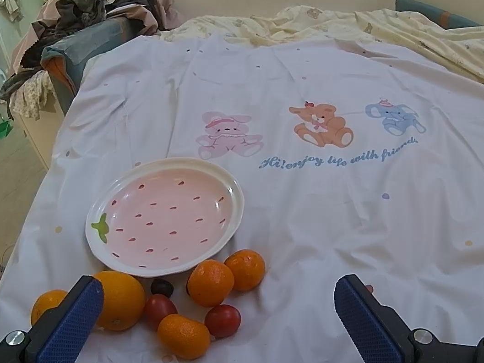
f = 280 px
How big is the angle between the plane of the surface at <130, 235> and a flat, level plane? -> ~10°
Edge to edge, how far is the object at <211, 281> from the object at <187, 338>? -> ~19 millimetres
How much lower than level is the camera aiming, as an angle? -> ~42°
